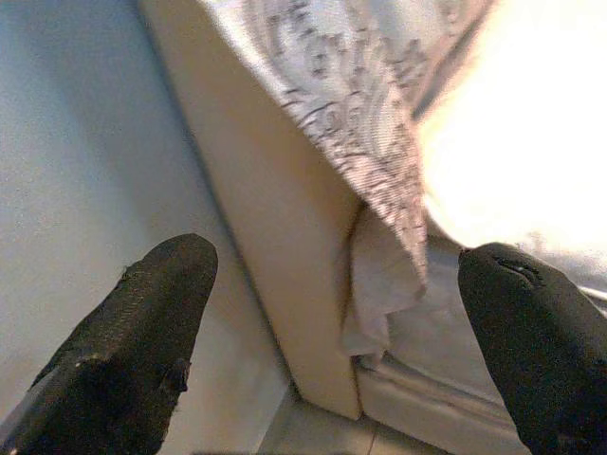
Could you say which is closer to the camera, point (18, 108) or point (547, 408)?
point (547, 408)

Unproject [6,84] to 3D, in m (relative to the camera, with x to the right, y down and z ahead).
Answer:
(-0.181, -0.086, 0.231)

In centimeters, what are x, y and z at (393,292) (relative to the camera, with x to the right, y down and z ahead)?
(7.9, 6.0, 35.5)

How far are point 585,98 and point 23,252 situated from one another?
1.884 feet

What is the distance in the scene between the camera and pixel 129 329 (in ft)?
0.206

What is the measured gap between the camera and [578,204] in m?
0.346

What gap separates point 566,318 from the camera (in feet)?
0.218

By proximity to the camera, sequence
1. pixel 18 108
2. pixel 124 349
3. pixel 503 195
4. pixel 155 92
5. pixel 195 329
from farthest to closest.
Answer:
pixel 503 195, pixel 155 92, pixel 18 108, pixel 195 329, pixel 124 349

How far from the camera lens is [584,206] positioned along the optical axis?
0.344m

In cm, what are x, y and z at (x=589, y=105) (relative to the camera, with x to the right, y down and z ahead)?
(31.9, -13.8, 43.3)

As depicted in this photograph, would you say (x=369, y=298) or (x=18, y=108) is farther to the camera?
(x=369, y=298)

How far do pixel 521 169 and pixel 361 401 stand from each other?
1.513 ft

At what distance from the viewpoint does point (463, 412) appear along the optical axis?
1.680ft

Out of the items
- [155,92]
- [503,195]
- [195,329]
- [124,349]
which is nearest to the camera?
[124,349]

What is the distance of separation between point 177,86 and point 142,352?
1.012 feet

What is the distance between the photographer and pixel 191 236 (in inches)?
3.80

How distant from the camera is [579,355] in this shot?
0.061 meters

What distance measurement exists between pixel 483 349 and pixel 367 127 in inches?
7.01

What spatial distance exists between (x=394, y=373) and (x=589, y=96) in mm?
416

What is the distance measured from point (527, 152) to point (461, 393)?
30.0cm

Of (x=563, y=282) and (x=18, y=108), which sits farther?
(x=18, y=108)

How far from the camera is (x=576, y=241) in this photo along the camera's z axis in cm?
33.1

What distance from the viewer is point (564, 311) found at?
0.068m
